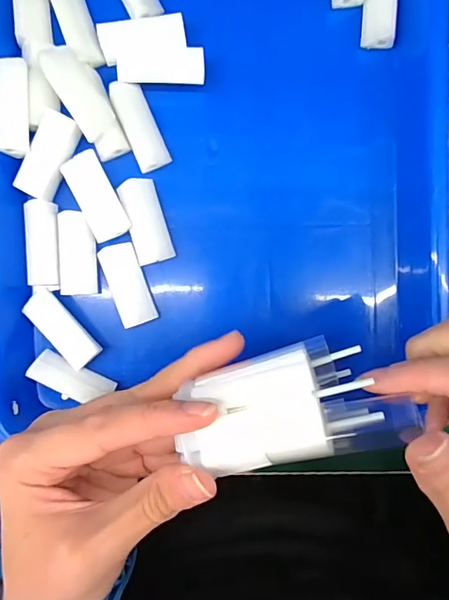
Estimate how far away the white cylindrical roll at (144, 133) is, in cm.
24.4
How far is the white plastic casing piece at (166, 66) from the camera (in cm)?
24.1
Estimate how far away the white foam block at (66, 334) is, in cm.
25.0
